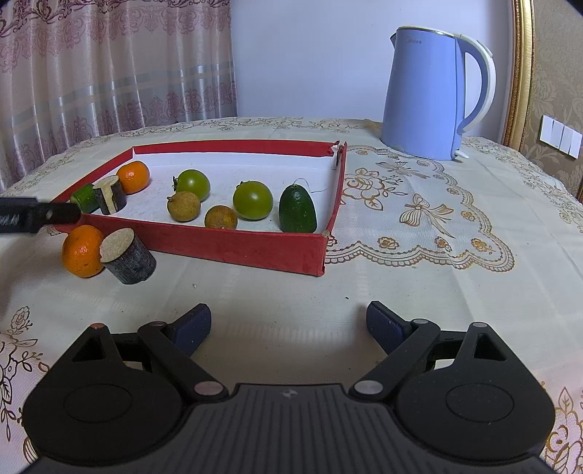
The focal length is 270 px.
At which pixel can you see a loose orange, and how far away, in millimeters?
(82, 251), 169 millimeters

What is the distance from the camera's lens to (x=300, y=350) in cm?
14.1

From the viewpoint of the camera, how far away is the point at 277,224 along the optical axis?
23.7 cm

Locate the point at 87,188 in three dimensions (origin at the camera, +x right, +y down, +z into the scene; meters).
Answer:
(-0.242, -0.064, 0.256)

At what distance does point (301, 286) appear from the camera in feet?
0.594

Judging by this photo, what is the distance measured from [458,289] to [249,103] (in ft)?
4.373

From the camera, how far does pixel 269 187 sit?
0.293 meters

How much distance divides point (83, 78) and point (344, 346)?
1.121 m

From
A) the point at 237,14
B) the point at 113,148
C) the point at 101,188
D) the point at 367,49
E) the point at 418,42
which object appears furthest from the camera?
the point at 237,14

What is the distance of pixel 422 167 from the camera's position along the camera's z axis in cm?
36.6

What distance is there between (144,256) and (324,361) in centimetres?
14.5

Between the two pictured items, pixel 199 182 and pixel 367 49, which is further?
pixel 367 49

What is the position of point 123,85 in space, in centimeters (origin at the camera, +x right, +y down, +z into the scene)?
(-65.8, -62.2, 79.9)

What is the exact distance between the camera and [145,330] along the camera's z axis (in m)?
0.081

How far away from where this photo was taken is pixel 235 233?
6.86 inches

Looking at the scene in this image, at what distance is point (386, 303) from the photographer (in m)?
0.167

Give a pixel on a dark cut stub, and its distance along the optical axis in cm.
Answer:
(128, 257), 16.7 cm

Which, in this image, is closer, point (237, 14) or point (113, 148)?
point (113, 148)

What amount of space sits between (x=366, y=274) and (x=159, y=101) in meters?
1.130
